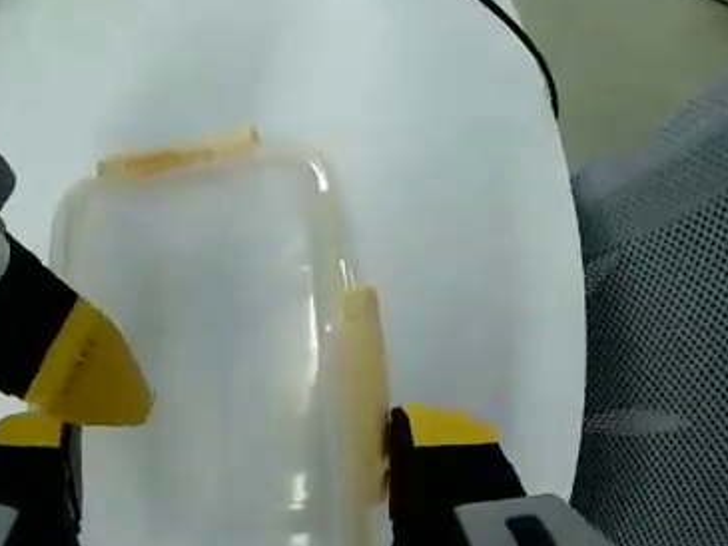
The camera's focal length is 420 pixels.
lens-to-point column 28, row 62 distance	23.8 centimetres
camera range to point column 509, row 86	22.0 centimetres
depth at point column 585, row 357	18.8 centimetres
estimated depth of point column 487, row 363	18.7 centimetres
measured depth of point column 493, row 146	21.1 centimetres
